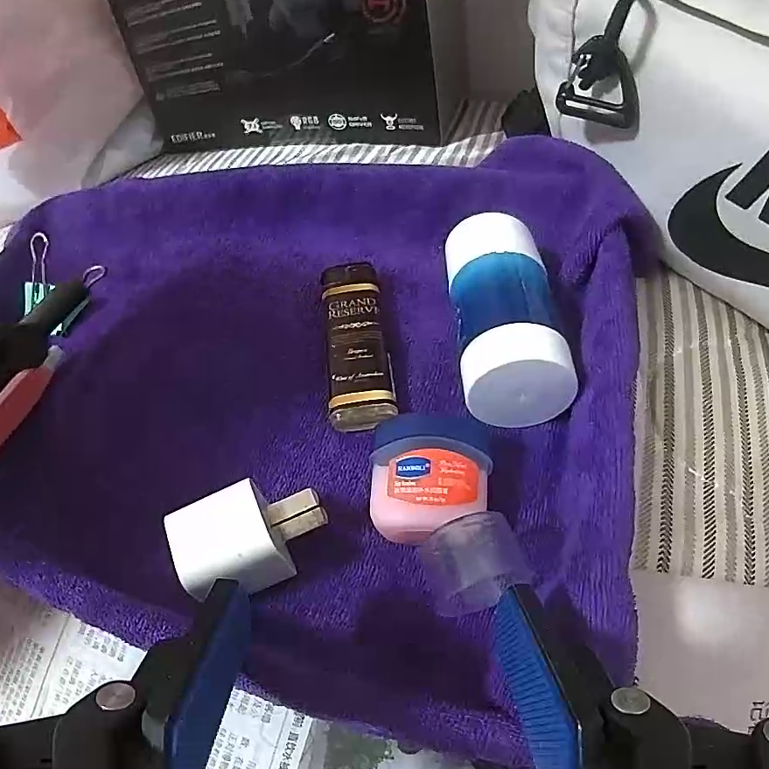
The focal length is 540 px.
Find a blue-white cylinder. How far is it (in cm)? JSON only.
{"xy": [516, 356], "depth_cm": 14.6}
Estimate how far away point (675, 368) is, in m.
0.183
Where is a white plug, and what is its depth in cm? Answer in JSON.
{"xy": [229, 534], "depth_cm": 13.9}
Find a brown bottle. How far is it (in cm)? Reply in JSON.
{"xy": [360, 368], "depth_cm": 18.3}
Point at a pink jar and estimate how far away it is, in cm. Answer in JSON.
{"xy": [433, 463], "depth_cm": 14.9}
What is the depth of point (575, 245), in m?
0.185
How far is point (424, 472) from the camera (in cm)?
14.8
